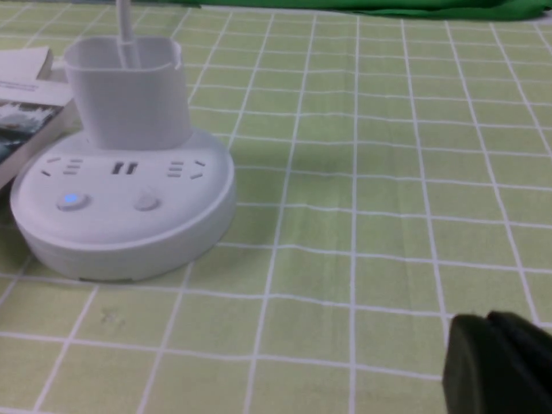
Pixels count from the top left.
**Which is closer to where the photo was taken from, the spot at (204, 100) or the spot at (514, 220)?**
spot at (514, 220)

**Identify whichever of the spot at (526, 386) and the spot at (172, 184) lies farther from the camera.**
spot at (172, 184)

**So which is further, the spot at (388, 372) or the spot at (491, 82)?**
spot at (491, 82)

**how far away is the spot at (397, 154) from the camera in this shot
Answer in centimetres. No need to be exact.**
40

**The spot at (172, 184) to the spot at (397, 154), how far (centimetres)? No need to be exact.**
18

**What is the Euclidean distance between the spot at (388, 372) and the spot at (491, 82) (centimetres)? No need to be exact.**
34

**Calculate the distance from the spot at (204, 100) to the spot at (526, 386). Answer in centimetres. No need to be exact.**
42

